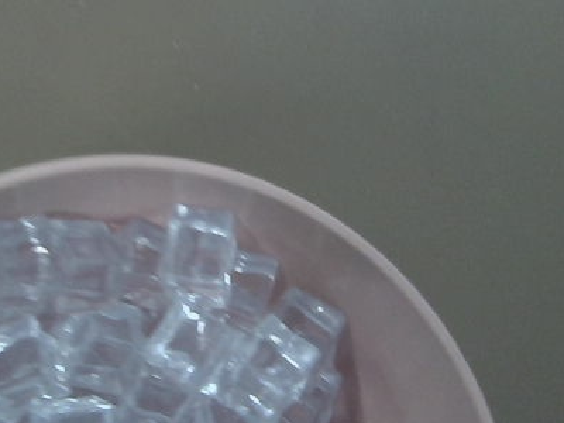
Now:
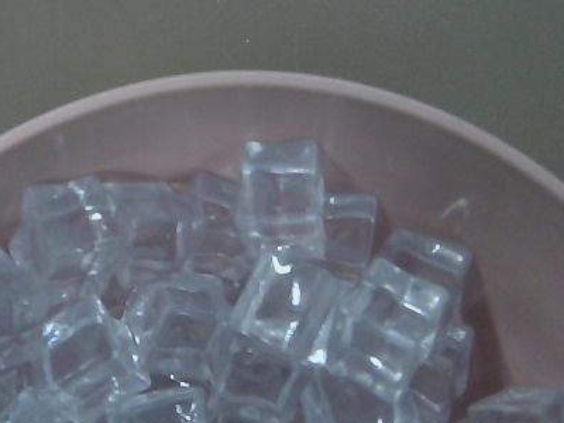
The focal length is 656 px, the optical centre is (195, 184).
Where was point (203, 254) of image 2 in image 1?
[129, 287]
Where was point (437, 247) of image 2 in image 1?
[319, 309]
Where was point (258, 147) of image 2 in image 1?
[185, 210]
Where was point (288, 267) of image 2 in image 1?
[195, 315]
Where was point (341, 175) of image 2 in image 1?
[252, 239]
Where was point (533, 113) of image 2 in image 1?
[432, 187]
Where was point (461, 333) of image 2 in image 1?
[331, 377]
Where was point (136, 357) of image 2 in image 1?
[60, 368]
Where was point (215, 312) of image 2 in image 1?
[131, 343]
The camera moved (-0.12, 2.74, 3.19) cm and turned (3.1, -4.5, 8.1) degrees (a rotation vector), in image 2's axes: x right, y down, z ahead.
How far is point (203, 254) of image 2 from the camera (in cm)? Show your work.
Match in image 1: (129, 287)
Lens distortion: small
Corrected for the turn = (129, 287) rotated by (-3.1, 4.5, -8.1) degrees = (198, 328)
Parallax in y = 328 - 254 = 74 px
Pixels from centre = 328 - 184 = 144 px
Depth = (focal length * move down - pixels from centre * move ahead) / parallax = (656 * 2.74 - 144 * 3.19) / 74 = (1797.44 - 459.36) / 74 = 1338.08 / 74 = 18.1 cm
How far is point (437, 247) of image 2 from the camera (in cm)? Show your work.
Match in image 1: (319, 309)
Lens distortion: small
Corrected for the turn = (319, 309) rotated by (-3.1, 4.5, -8.1) degrees = (394, 326)
Parallax in y = 326 - 247 = 79 px
Pixels from centre = 326 - 184 = 142 px
Depth = (focal length * move down - pixels from centre * move ahead) / parallax = (656 * 2.74 - 142 * 3.19) / 79 = (1797.44 - 452.98) / 79 = 1344.46 / 79 = 17.0 cm
